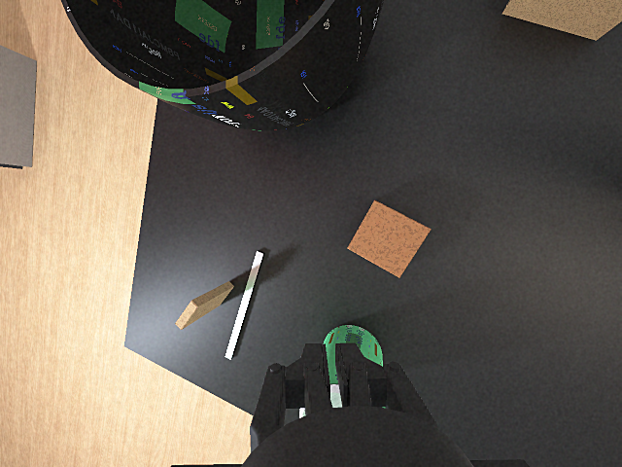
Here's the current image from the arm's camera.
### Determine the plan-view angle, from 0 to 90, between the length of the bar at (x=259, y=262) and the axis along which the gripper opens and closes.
70 degrees

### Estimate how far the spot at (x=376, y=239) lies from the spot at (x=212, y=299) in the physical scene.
0.210 m

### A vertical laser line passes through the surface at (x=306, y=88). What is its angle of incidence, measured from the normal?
86 degrees

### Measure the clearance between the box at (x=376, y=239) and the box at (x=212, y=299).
0.178 m

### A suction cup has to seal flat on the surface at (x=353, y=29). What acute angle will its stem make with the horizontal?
3 degrees

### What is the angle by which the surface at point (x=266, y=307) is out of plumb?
90 degrees

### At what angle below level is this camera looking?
74 degrees

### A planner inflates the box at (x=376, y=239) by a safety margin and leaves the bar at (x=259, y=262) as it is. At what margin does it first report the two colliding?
0.115 m

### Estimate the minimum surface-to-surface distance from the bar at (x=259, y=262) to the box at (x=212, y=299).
0.020 m

